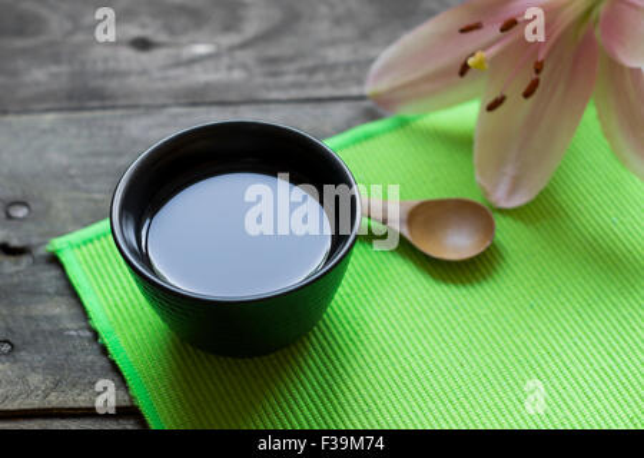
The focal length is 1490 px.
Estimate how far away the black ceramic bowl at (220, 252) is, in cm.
52.6
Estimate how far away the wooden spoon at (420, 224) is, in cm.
57.6
